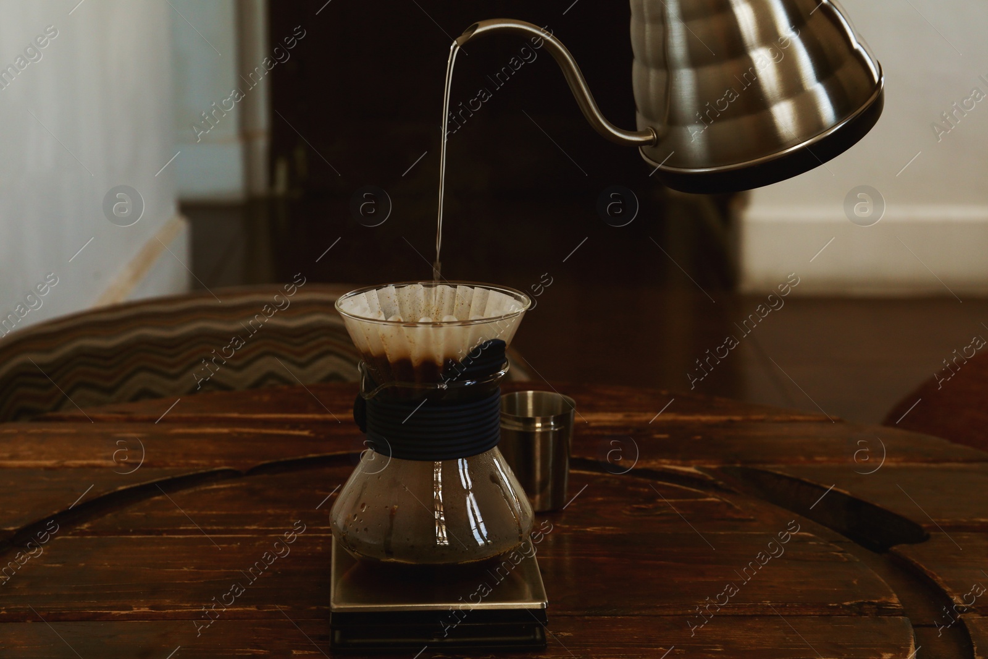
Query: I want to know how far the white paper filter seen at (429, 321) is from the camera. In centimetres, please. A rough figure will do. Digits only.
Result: 93
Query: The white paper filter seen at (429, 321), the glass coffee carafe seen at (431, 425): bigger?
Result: glass coffee carafe
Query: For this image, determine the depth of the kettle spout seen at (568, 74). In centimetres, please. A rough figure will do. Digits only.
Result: 101
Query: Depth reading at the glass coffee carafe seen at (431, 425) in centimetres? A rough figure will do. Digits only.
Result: 96
